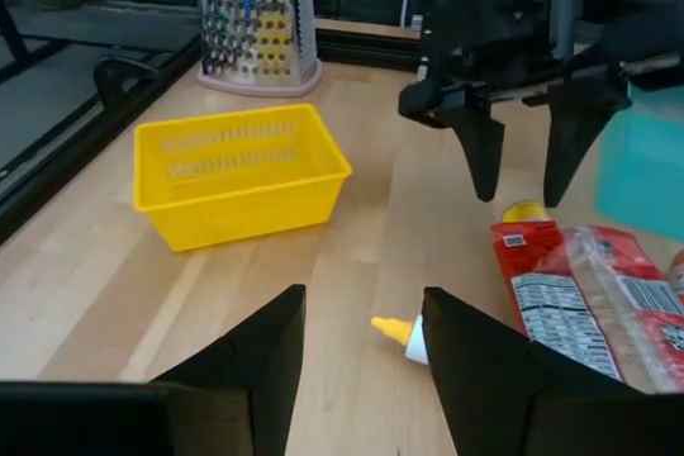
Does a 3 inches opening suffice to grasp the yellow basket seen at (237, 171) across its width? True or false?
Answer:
False
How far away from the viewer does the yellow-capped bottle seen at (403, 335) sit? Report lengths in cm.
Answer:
24.4
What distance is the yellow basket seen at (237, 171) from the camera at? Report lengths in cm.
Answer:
38.0
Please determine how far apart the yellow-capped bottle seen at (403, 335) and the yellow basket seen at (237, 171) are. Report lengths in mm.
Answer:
220
